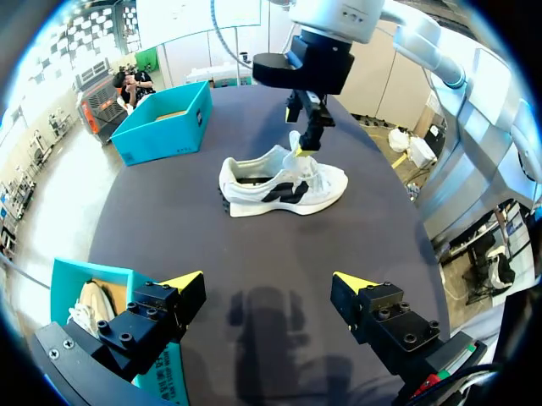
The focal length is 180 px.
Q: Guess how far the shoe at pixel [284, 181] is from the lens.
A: 33.6 cm.
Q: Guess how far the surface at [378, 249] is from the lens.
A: 34.3 cm.
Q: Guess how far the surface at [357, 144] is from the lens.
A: 56.2 cm.
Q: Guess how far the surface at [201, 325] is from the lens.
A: 25.7 cm.
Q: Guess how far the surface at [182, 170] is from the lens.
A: 47.2 cm.
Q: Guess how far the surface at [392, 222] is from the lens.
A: 38.4 cm.
